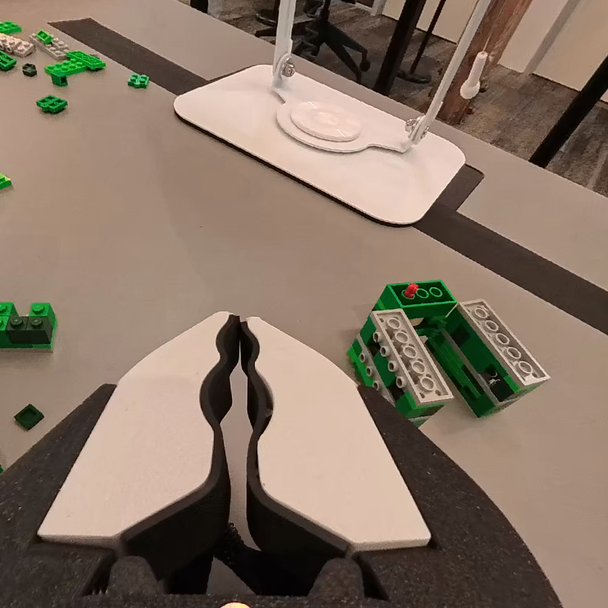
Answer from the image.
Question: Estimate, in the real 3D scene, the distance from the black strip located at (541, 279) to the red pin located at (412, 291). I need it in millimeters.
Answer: 149

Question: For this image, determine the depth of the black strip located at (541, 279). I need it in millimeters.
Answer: 310

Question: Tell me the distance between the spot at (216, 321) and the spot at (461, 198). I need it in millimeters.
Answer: 299

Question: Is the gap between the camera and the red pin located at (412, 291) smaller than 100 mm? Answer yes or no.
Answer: no

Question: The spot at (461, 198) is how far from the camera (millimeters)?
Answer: 363

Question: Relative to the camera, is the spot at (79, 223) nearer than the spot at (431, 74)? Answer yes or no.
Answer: yes

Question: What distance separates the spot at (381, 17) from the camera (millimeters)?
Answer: 3490

